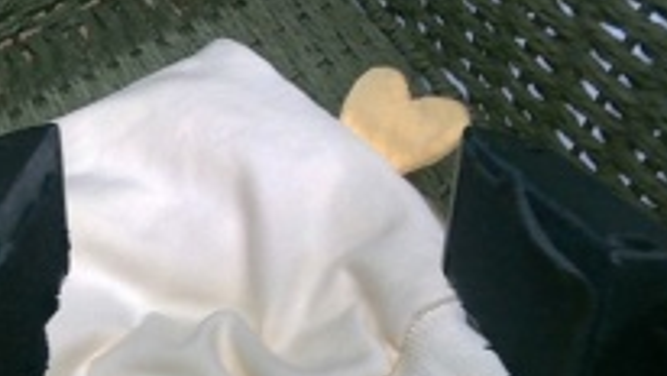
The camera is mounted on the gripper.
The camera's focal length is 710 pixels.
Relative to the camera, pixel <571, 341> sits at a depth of 8 centimeters.
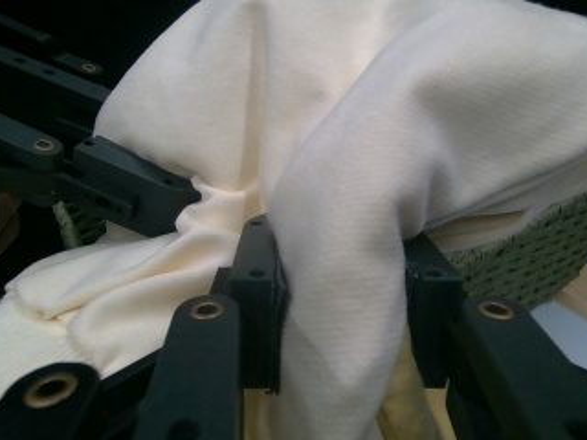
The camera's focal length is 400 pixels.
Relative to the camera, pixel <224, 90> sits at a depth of 11 centimeters.
